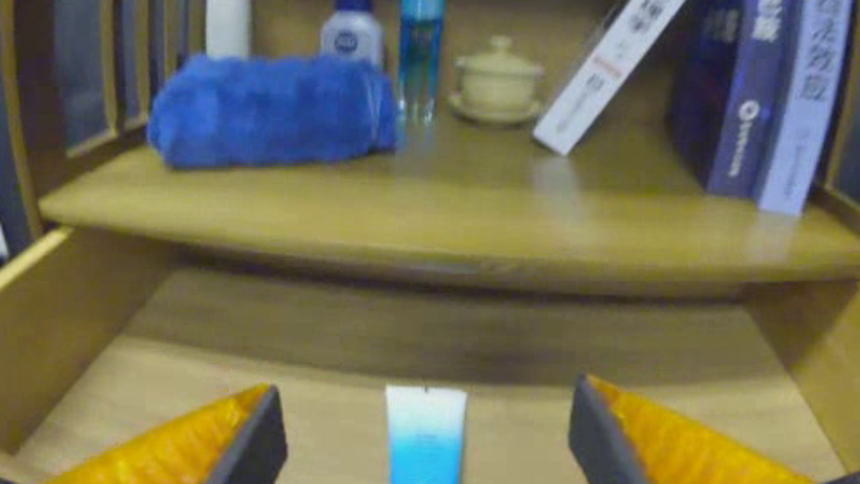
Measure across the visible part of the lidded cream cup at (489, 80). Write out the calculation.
Actual span ≈ 8.2 cm
Endpoints: (457, 77), (543, 85)
Apparent span = sqrt((543 - 457)^2 + (85 - 77)^2) = 86 px
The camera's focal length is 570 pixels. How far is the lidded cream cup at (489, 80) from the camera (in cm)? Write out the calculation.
Depth = focal length * actual span / apparent span = 570 * 8.2 / 86 = 54.3 cm
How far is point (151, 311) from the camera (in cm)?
37.8
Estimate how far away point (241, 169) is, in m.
0.381
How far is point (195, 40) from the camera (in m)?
0.490
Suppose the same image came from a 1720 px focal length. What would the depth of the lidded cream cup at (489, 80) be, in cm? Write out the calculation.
Depth = focal length * actual span / apparent span = 1720 * 8.2 / 86 = 164.0 cm
